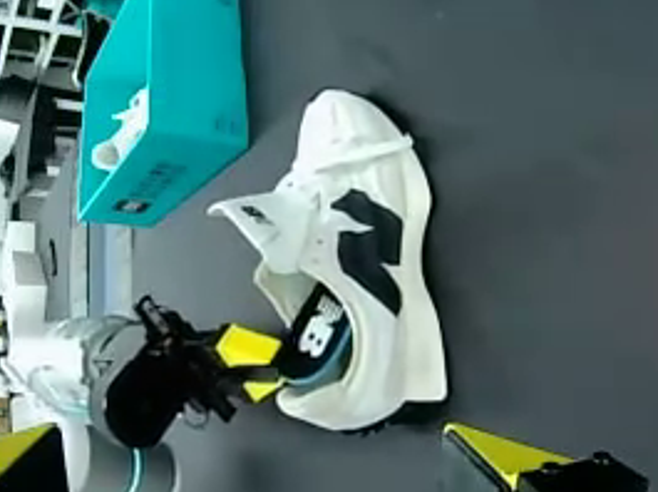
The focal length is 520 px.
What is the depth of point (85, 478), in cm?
48.3
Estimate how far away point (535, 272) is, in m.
0.32
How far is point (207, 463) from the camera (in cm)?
70.8
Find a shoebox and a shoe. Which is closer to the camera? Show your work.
Shoebox: at (175, 43), depth ≈ 63.5 cm
Shoe: at (341, 227), depth ≈ 38.2 cm
Comparison: 38.2 < 63.5
Answer: shoe
